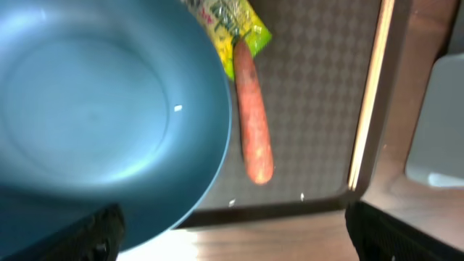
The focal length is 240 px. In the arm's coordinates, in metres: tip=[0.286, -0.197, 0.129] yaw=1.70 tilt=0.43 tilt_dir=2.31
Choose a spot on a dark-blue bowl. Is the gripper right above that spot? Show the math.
Dark-blue bowl: pixel (117, 108)
Spot straight below the gripper: (184, 142)
Offset right in the picture ≈ -0.052 m
Offset up in the picture ≈ 0.030 m
Picture right, in the arm's axes = (cos(yaw), sin(yaw)) = (cos(1.70), sin(1.70)) = (-0.129, 0.992)
Picture up, in the arm's axes = (-sin(yaw), cos(yaw)) = (-0.992, -0.129)
Move = offset right × picture right + offset up × picture up = -0.052 × (-0.129, 0.992) + 0.030 × (-0.992, -0.129) = (-0.023, -0.055) m
Target = tip + move = (0.286, -0.197) + (-0.023, -0.055) = (0.263, -0.252) m
Length of the move = √((-0.023)² + (-0.055)²) = 0.060 m
Lined up (within 0.02 m)? 0.060 ≥ 0.02, so no
